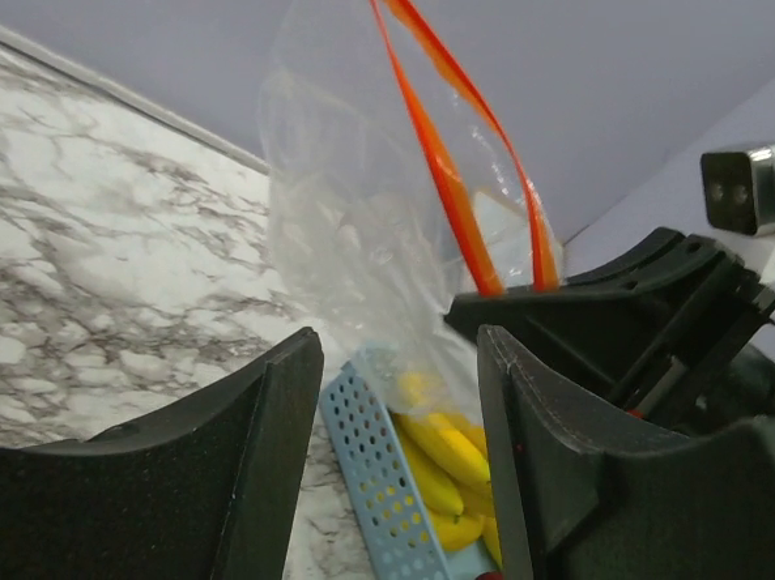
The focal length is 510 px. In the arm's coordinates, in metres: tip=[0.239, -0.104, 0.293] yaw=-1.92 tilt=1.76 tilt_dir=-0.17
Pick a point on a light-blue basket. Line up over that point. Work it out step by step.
Light-blue basket: at (401, 544)
Where the gripper would land: below the picture
Offset right in the picture ≈ 0.202 m
Offset up in the picture ≈ 0.098 m
Picture right, in the arm's axes = (cos(yaw), sin(yaw)) = (cos(-1.92), sin(-1.92)) = (-0.342, -0.940)
Picture up, in the arm's axes = (-sin(yaw), cos(yaw)) = (0.940, -0.342)
Move = offset right × picture right + offset up × picture up = 0.202 × (-0.342, -0.940) + 0.098 × (0.940, -0.342) = (0.023, -0.223) m
New position = tip + move = (0.239, -0.104) + (0.023, -0.223) = (0.262, -0.327) m
Distance to move = √(0.023² + (-0.223)²) = 0.224 m
Lined up before the move (within 0.02 m)? 0.224 ≥ 0.02, so no
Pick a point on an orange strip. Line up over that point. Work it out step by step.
Orange strip: at (451, 188)
Where the gripper would land: below the picture
Offset right in the picture ≈ 0.008 m
Offset up in the picture ≈ 0.076 m
Picture right, in the arm's axes = (cos(yaw), sin(yaw)) = (cos(-1.92), sin(-1.92)) = (-0.342, -0.940)
Picture up, in the arm's axes = (-sin(yaw), cos(yaw)) = (0.940, -0.342)
Move = offset right × picture right + offset up × picture up = 0.008 × (-0.342, -0.940) + 0.076 × (0.940, -0.342) = (0.069, -0.034) m
New position = tip + move = (0.239, -0.104) + (0.069, -0.034) = (0.308, -0.138) m
Distance to move = √(0.069² + (-0.034)²) = 0.077 m
Lined up before the move (within 0.02 m)? 0.077 ≥ 0.02, so no
